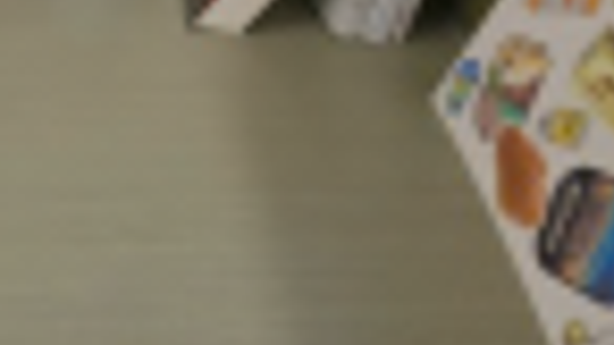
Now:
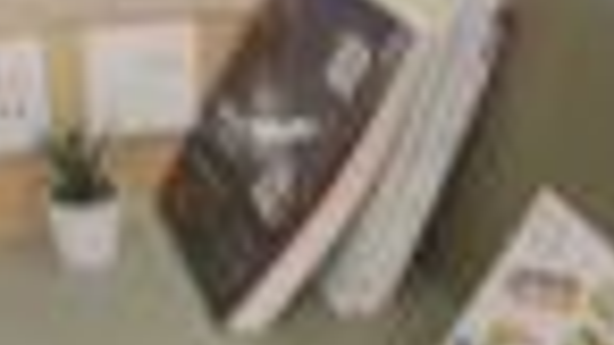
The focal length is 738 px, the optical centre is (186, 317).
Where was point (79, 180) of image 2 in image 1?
out of view
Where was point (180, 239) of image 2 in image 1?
out of view
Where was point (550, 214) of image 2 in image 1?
out of view
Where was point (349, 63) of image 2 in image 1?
out of view
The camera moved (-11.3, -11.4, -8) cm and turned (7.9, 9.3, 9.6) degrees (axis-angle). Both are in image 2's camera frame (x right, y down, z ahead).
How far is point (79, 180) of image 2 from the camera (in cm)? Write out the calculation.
Match in image 1: out of view, so can't triangulate
Depth by eye ≈ 53.9 cm
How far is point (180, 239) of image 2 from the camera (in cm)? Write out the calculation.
Match in image 1: out of view, so can't triangulate
Depth by eye ≈ 57.4 cm
